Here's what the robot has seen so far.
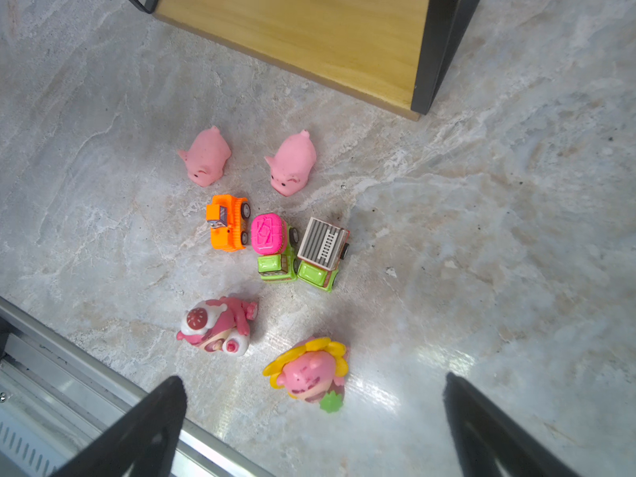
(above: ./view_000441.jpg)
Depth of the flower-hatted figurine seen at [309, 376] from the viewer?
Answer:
16.5 centimeters
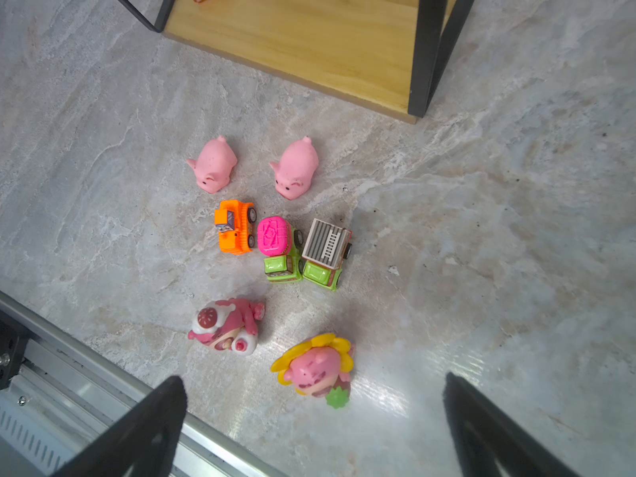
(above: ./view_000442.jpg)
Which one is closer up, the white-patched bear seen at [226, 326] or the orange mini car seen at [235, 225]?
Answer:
The white-patched bear
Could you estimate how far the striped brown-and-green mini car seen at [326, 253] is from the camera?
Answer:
19.3 centimeters
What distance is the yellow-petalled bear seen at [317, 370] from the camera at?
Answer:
17.1 centimeters
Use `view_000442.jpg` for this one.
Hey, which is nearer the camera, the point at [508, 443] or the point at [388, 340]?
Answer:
The point at [508, 443]
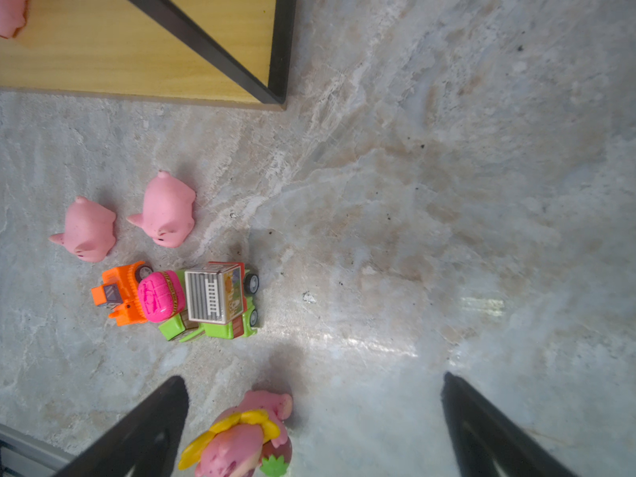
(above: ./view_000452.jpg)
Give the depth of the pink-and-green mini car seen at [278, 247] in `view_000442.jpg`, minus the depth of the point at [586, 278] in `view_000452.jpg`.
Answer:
7.6 centimeters
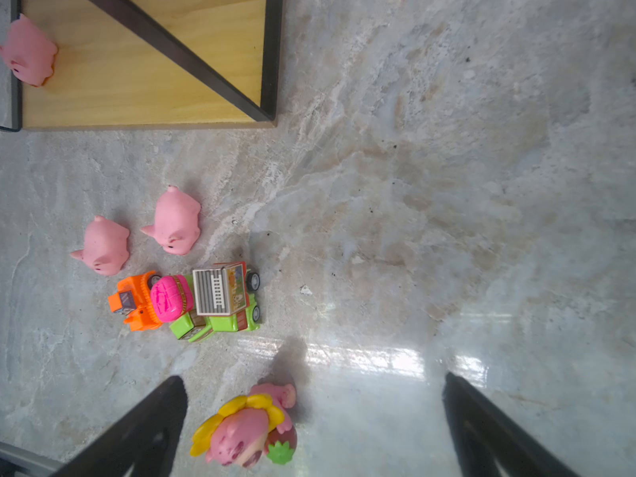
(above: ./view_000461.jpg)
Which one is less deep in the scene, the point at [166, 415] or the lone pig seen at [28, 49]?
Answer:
The point at [166, 415]
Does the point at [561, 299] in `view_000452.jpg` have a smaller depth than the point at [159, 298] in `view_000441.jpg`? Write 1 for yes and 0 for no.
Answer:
1
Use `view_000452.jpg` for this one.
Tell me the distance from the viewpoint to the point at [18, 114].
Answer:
24.3 centimeters
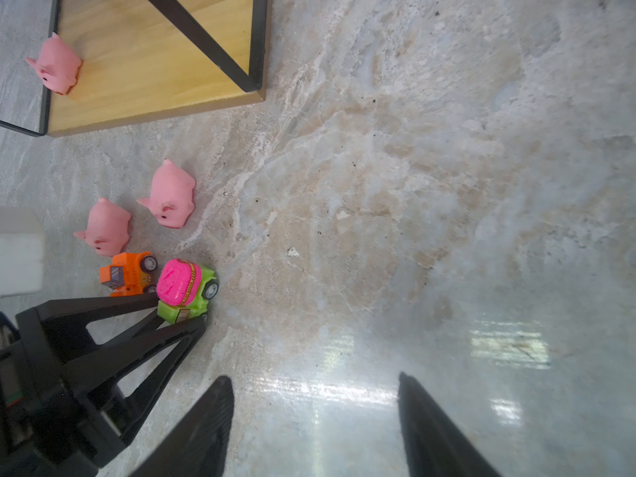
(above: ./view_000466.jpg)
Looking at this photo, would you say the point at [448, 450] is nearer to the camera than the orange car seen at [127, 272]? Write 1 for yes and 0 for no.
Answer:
1
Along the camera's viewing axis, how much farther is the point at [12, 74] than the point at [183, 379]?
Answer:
14.7 centimeters
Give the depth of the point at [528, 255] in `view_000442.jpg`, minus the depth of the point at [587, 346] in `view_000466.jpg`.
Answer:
6.4 centimeters
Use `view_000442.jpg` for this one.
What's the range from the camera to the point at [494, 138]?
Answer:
20.4 centimeters
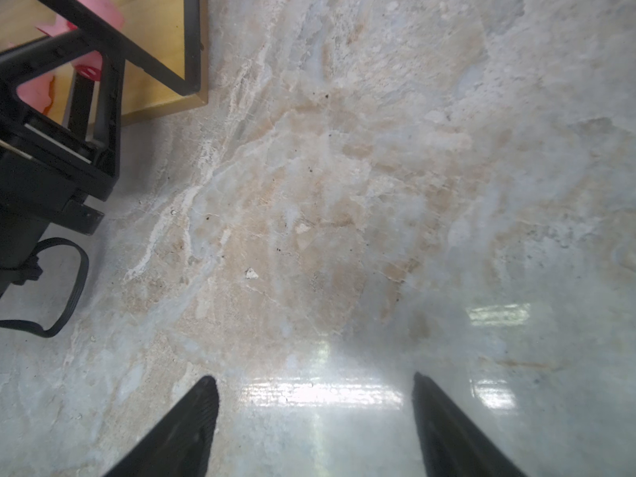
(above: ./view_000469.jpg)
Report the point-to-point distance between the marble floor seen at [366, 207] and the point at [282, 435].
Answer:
13.3 centimeters
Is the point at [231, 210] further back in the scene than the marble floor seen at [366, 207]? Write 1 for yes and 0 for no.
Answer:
1
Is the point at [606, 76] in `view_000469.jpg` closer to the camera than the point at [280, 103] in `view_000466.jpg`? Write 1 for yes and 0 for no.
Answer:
1
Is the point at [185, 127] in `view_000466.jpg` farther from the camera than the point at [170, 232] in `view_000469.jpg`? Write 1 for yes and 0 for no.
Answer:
1
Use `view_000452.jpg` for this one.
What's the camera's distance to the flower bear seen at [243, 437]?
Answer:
14.6 centimeters
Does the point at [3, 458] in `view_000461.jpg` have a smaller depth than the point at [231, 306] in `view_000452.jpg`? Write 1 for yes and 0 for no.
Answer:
0
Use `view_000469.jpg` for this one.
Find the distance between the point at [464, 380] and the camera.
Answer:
12.8 centimeters
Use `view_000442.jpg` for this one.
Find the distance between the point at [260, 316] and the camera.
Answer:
23.1 centimeters
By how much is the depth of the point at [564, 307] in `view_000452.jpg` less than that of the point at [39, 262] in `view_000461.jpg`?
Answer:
14.7 centimeters
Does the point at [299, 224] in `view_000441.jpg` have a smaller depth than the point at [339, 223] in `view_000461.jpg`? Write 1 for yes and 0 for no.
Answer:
0
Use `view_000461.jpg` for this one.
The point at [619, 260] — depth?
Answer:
13.9 centimeters
